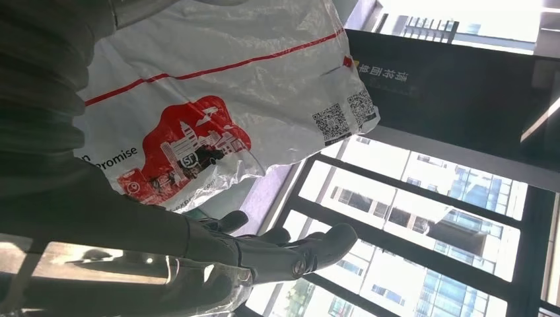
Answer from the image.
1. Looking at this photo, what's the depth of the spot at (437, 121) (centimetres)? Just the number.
28.7
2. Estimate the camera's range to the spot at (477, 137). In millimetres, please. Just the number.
271
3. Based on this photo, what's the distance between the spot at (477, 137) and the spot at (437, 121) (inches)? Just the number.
1.5
